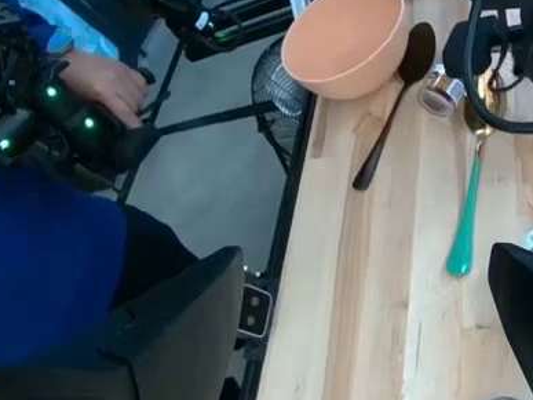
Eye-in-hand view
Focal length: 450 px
Do we move right or left to line up with the black spoon?
A) left
B) right
Answer:
B)
The black spoon: still ahead of the fingertips after they advance 0.73m in the direction they face?
A) No
B) Yes
Answer:
A)
How far must the arm move sideways so the gripper is aligned with the handle at <460, 262>?
A) 0.096m left
B) 0.096m right
Answer:
B)
Tell me the distance from the viewpoint to the handle at <460, 262>.
A) 0.376m
B) 0.225m
C) 0.630m
Answer:
A)
Camera frame question: should the TCP go up or down to point at the black spoon?
A) down
B) up
Answer:
B)
